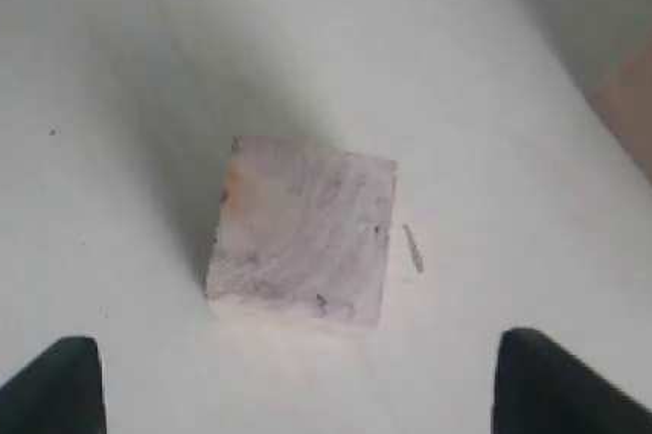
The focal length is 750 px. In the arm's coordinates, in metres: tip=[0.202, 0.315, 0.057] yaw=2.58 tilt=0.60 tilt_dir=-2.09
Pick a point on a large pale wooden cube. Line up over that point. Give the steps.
Large pale wooden cube: at (303, 224)
Going straight down, the gripper lands at: (298, 380)
Offset right in the picture ~ 0.000 m
Offset up in the picture ~ 0.033 m
Picture right, in the arm's axes = (cos(yaw), sin(yaw)) = (cos(2.58), sin(2.58)) = (-0.846, 0.533)
Picture up, in the arm's axes = (-sin(yaw), cos(yaw)) = (-0.533, -0.846)
Move = offset right * picture right + offset up * picture up = 0.000 * (-0.846, 0.533) + 0.033 * (-0.533, -0.846) = (-0.018, -0.028) m
New position = tip + move = (0.202, 0.315) + (-0.018, -0.028) = (0.184, 0.287) m
Length of the move = sqrt((-0.018)**2 + (-0.028)**2) = 0.033 m
Already lined up (within 0.02 m)? 0.033 >= 0.02, so no
